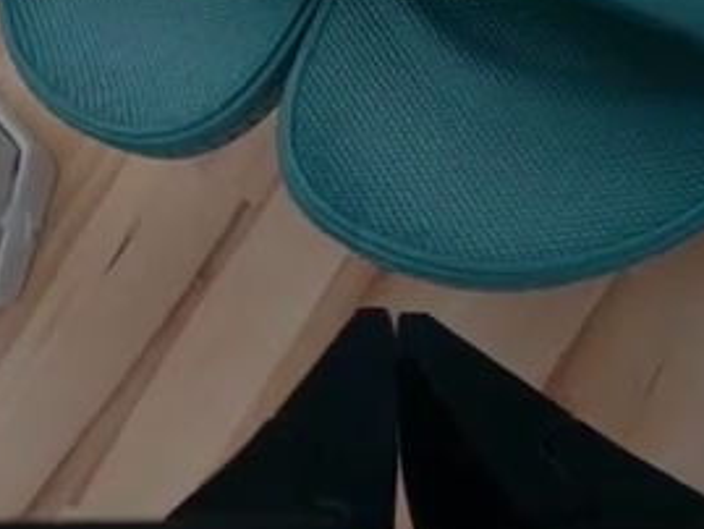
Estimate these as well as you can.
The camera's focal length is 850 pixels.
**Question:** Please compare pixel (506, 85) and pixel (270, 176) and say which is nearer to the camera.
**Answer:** pixel (506, 85)

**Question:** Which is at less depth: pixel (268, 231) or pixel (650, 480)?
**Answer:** pixel (650, 480)

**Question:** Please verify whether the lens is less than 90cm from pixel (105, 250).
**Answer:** yep

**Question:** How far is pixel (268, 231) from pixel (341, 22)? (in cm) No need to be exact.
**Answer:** 20cm

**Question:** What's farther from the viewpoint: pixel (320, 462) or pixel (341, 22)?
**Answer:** pixel (341, 22)

